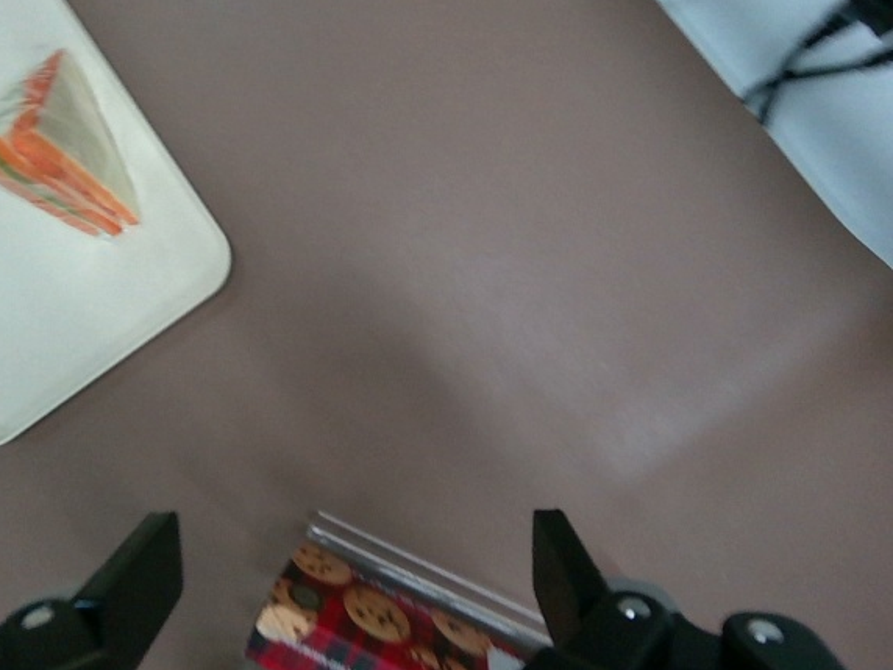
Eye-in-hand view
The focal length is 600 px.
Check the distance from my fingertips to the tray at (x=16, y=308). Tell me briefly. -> Around 17.5 inches, I'd say.
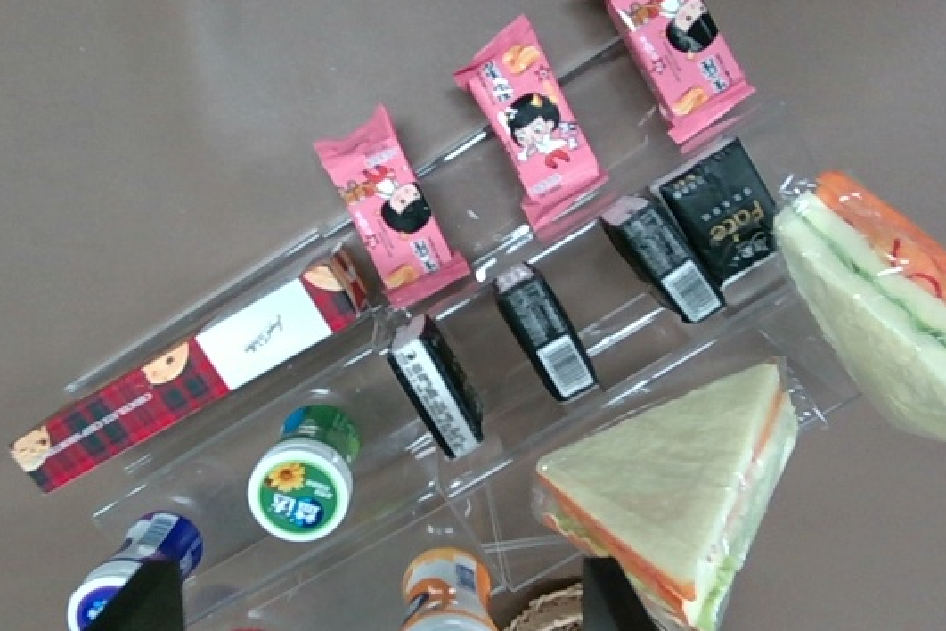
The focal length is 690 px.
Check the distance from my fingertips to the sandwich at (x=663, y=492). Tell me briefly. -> Around 8.1 inches, I'd say.
